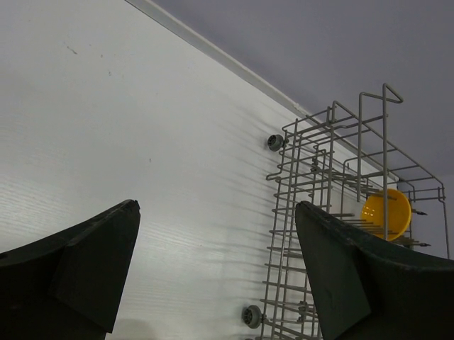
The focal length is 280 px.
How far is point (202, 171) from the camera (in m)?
0.479
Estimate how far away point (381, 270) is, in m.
0.066
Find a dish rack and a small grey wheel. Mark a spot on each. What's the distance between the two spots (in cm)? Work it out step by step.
Dish rack: at (330, 175), depth ~ 43.9 cm
Small grey wheel: at (251, 314), depth ~ 46.9 cm
Difference in the image plane ~ 26.7 cm
Depth difference = 46.9 - 43.9 = 3.0 cm
Straight-line distance = sqrt(difference in the image plane**2 + depth difference**2) = sqrt(26.7**2 + 3.0**2) = 26.9 cm
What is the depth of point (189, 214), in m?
0.449
